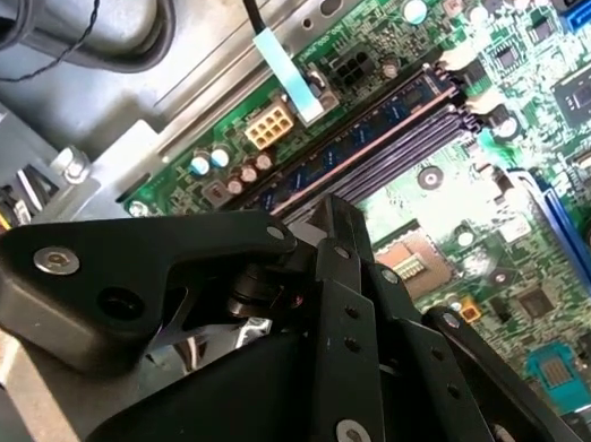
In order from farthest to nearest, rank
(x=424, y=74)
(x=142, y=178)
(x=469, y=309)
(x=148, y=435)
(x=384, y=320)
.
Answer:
(x=469, y=309)
(x=142, y=178)
(x=424, y=74)
(x=384, y=320)
(x=148, y=435)

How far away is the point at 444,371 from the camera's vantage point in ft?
0.274

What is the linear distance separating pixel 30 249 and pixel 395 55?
0.153 meters

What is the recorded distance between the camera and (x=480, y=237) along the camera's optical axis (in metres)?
0.223

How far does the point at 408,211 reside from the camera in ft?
0.711

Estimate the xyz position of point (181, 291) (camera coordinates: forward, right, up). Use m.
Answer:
(0.096, -0.024, -0.015)

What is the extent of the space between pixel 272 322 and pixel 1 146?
14.3 cm

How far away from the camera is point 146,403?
62 mm

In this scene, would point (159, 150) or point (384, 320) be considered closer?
point (384, 320)

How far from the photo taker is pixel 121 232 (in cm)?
8.5

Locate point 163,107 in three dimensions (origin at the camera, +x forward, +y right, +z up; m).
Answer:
(0.209, -0.060, 0.051)

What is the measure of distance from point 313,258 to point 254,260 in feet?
0.059

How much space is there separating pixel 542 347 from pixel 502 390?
20.3 centimetres

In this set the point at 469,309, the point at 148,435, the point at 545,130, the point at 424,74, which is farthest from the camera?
the point at 469,309

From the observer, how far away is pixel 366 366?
0.076m

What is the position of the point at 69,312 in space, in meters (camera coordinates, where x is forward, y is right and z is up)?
(0.064, -0.032, -0.013)

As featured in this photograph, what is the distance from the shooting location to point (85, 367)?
6.6 cm

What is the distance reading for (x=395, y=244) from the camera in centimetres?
22.5

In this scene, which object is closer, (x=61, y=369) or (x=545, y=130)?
(x=61, y=369)

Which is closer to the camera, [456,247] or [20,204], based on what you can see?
[20,204]

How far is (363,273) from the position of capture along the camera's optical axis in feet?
0.400

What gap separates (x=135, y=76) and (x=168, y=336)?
146 millimetres

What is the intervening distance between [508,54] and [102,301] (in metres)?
0.176
